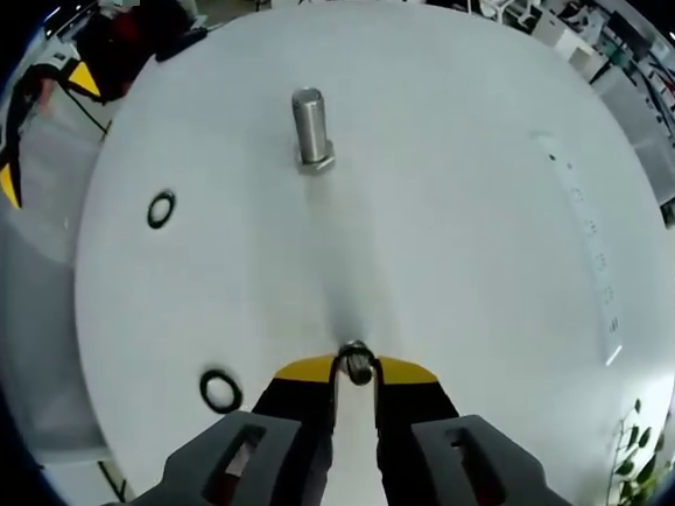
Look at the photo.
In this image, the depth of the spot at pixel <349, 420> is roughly 135 mm.
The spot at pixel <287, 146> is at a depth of 191 mm.
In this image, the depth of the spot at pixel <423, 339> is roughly 150 mm.
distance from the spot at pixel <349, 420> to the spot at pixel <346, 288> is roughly 90 mm
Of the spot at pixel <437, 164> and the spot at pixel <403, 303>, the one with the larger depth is the spot at pixel <437, 164>.
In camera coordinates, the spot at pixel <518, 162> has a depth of 190 mm.
